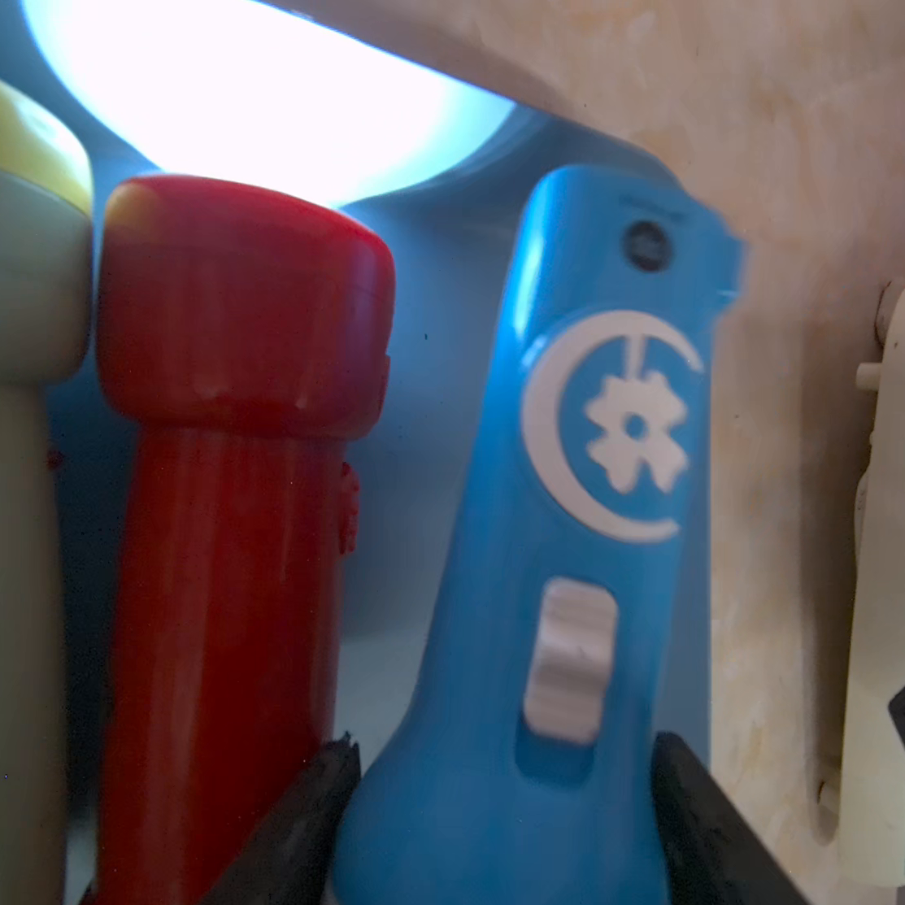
Q1. If I'm looking through this camera, how far away is the red flashlight in cm? Format: JSON
A1. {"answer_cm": 7.9}

Q2. How far laterally do the gripper fingers have to travel to be aligned with the red flashlight in cm? Format: JSON Count right as positive.
A2. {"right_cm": -3.6}

